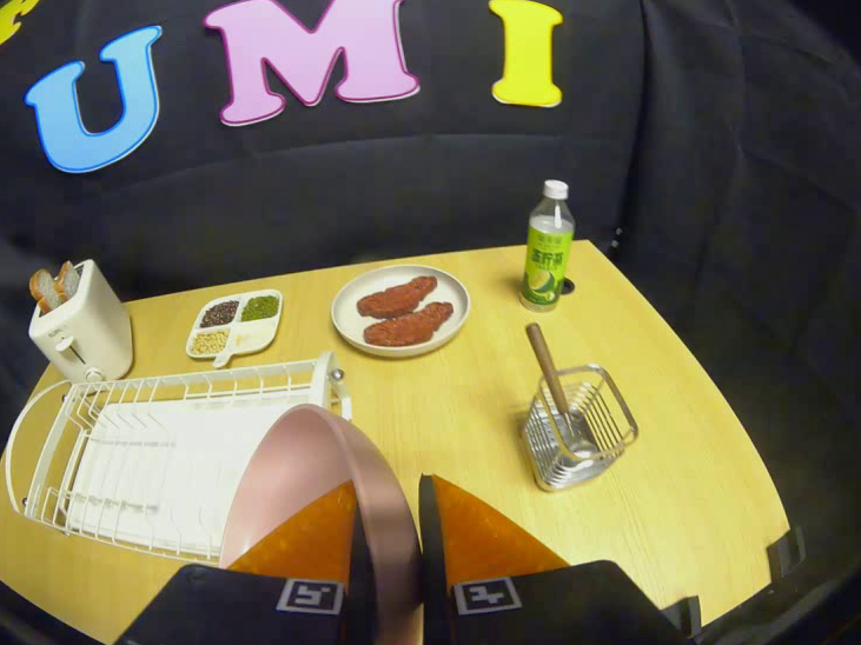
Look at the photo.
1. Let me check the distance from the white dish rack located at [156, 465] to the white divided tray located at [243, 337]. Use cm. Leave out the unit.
25.1
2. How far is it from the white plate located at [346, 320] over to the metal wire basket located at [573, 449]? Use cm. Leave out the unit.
35.9
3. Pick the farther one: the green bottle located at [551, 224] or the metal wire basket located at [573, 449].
green bottle
